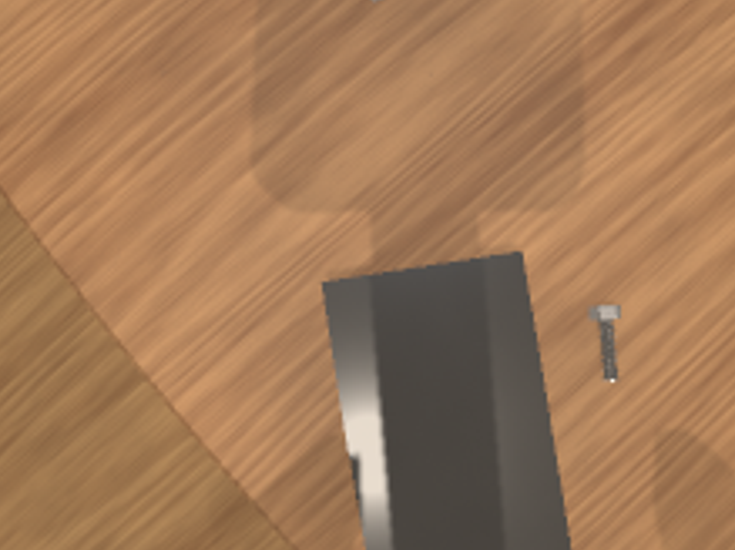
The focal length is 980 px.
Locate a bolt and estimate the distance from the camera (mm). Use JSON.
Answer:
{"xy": [605, 337], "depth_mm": 307}

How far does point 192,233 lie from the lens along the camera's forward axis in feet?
1.046

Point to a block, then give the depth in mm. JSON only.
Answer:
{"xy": [451, 451], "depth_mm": 273}

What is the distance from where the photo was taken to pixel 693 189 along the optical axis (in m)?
0.318

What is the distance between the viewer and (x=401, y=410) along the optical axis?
274 mm

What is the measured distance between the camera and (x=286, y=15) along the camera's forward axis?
32.6cm

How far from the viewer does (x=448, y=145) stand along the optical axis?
0.320 metres

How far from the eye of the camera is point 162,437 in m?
0.933
